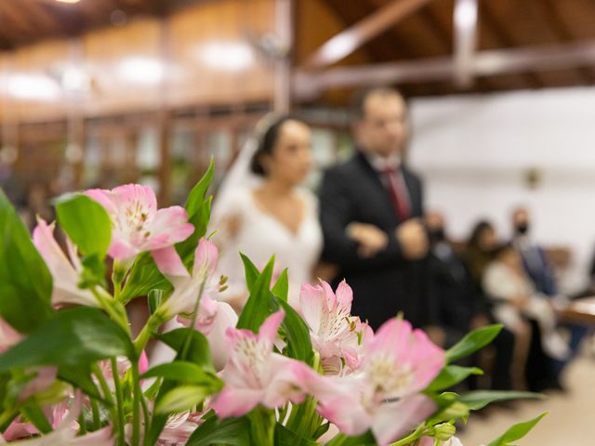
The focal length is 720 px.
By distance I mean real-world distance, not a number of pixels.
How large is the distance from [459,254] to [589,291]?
1.36 metres

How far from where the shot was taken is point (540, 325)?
16.5 ft

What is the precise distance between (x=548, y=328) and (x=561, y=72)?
13.1 ft

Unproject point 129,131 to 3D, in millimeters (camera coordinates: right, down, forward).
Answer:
(-2103, -1147, 9039)

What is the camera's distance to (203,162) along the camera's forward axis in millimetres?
8078

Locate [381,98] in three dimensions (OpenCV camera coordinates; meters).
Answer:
(0.29, -0.42, 2.45)

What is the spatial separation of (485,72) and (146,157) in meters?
4.18

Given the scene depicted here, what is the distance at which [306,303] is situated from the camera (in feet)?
1.58

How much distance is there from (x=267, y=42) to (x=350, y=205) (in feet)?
17.1

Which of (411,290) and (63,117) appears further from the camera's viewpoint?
(63,117)

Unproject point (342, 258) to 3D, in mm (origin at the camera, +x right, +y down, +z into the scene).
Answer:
(153, 121, 2441)

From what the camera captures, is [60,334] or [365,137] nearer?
[60,334]

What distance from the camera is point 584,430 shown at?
4078 millimetres

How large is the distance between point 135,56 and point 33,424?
8845 mm

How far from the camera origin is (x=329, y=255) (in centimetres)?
247

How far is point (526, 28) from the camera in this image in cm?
730

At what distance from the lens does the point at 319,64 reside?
7.32 m

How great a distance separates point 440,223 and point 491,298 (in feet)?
3.23

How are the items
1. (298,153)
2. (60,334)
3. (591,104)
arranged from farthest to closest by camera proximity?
(591,104), (298,153), (60,334)

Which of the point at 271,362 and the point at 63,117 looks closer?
the point at 271,362

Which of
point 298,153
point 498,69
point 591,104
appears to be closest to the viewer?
point 298,153

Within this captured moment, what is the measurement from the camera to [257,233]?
2600 mm

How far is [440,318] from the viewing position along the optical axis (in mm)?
4250
